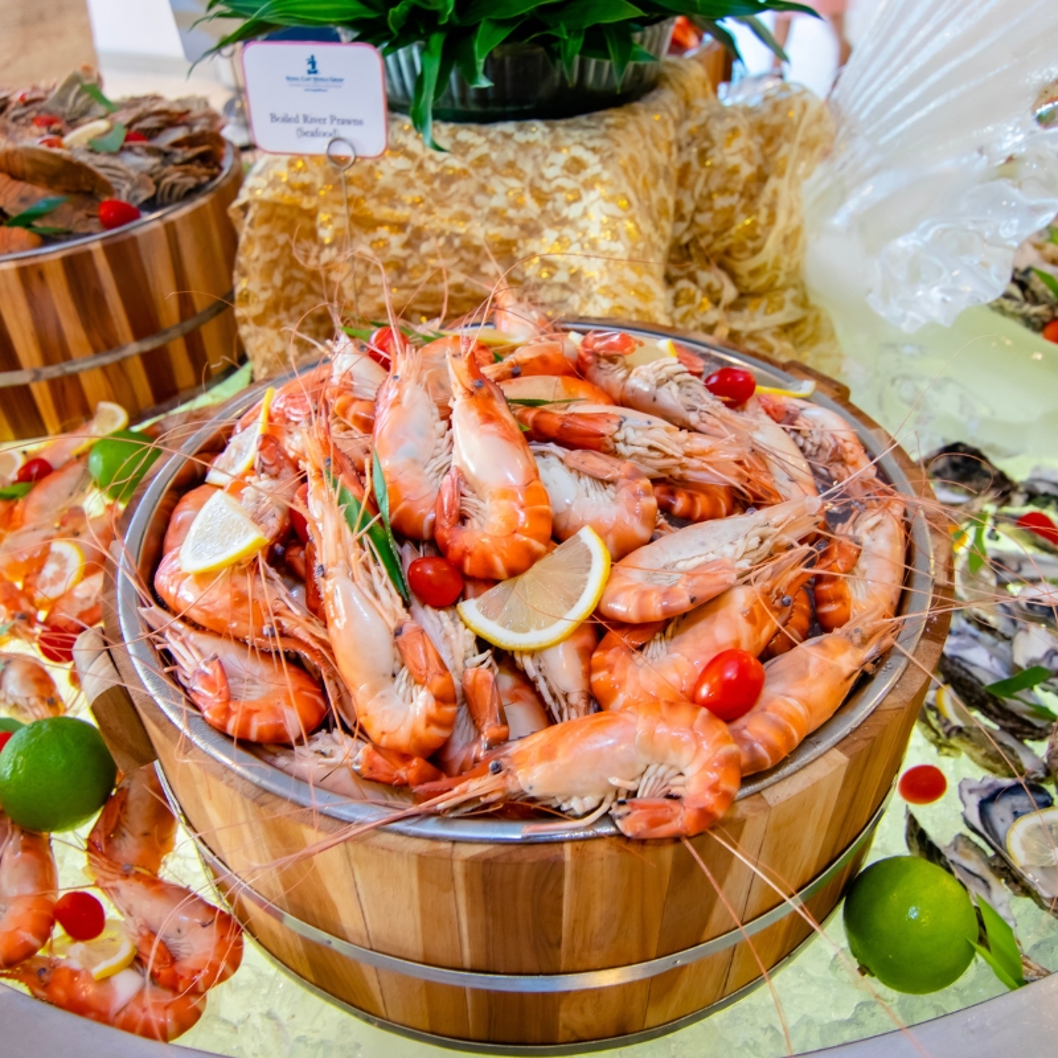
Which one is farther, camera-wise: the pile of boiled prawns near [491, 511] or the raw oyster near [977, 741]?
The raw oyster.
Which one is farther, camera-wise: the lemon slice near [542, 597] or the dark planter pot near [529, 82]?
The dark planter pot.
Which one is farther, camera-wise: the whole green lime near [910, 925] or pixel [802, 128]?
Pixel [802, 128].
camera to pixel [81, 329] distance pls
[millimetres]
980 millimetres.
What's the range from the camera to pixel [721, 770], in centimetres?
51.6 centimetres.
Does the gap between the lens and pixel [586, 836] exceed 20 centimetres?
Yes.
